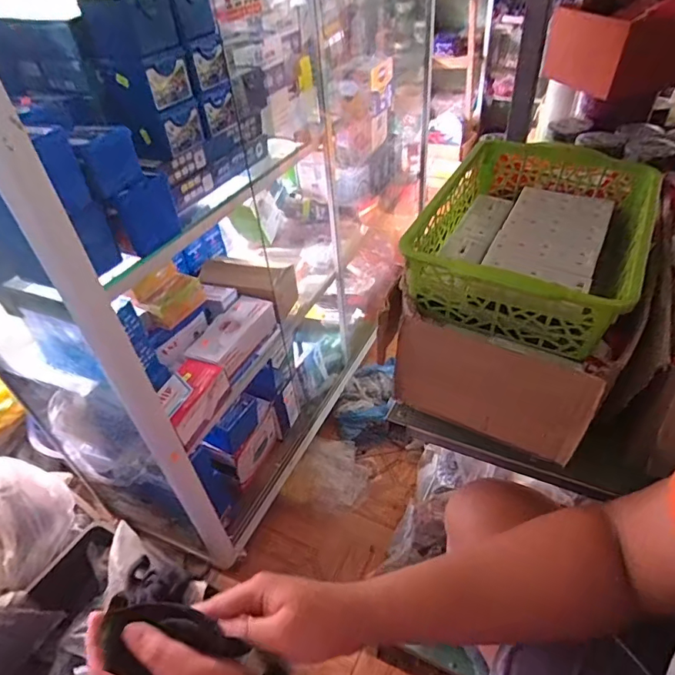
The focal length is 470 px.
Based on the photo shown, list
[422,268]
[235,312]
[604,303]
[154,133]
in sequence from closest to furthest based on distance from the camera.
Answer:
[604,303] → [422,268] → [154,133] → [235,312]

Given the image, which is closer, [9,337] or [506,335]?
[506,335]

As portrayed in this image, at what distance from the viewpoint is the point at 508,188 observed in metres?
0.640

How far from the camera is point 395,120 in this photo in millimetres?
2609

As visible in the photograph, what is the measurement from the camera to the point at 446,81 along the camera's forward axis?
254.6 centimetres

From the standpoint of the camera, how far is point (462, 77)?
255.5 centimetres

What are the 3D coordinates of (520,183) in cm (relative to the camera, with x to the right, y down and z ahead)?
(24.4, -20.2, 63.2)

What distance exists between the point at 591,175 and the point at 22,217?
672 mm

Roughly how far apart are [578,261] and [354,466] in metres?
0.997

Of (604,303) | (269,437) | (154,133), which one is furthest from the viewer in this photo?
(269,437)

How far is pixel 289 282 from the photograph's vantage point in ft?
3.921

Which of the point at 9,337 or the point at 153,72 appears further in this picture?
the point at 9,337

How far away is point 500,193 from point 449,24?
2.182m

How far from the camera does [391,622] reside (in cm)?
36.3

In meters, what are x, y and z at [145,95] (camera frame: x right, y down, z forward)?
(-0.283, -0.355, 0.738)

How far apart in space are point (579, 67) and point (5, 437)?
5.450 feet

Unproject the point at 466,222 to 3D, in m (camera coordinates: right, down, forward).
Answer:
(0.158, -0.138, 0.575)

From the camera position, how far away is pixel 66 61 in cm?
73.9

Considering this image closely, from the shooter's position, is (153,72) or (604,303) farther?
(153,72)

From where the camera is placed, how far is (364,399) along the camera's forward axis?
146.3 centimetres

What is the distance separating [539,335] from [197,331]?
82.0 centimetres

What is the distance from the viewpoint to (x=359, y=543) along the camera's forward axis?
117.4cm

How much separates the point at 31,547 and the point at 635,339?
118.6 centimetres
